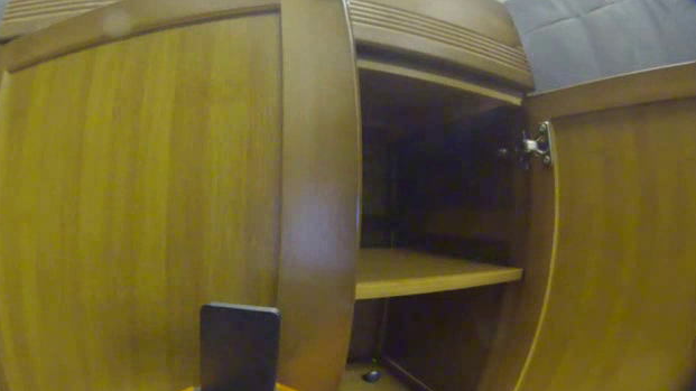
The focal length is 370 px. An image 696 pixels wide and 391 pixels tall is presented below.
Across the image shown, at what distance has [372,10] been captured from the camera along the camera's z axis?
1.107ft

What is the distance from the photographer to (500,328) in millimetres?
442

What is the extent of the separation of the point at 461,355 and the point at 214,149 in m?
0.526

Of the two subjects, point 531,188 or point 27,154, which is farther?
point 531,188

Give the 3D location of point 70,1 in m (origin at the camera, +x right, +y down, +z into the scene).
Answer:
(-0.231, -0.215, 0.210)

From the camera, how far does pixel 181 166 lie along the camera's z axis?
0.517 ft

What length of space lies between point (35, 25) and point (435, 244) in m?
0.648

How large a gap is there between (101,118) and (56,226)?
7.5cm

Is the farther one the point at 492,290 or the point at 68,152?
the point at 492,290

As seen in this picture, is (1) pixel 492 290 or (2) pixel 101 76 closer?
(2) pixel 101 76

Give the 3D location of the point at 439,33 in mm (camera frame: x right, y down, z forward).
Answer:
(121, -206, 370)

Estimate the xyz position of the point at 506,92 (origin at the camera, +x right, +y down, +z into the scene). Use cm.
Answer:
(21.6, -14.7, 42.1)

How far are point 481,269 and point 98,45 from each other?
45.3cm

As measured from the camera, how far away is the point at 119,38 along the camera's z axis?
0.504 feet

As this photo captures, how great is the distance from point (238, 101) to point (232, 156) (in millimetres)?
31

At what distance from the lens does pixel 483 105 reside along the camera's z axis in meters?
0.463

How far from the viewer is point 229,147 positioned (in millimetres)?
161

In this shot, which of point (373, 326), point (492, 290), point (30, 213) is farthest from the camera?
point (373, 326)

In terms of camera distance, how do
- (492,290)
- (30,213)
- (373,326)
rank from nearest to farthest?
(30,213)
(492,290)
(373,326)

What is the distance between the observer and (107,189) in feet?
0.496

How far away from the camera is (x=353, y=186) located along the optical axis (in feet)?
0.515

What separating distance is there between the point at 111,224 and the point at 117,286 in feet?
0.123

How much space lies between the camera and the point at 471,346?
0.488 m
